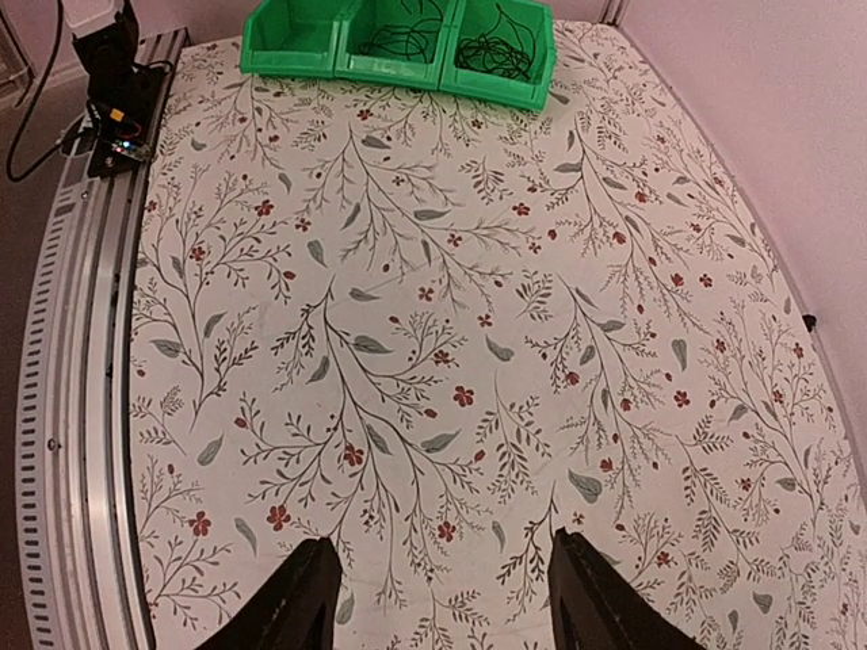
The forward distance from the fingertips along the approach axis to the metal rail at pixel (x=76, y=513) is 12.2 centimetres.
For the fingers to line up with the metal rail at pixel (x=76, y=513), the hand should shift 29.4 centimetres to the left.
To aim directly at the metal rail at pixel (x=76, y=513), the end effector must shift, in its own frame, down.
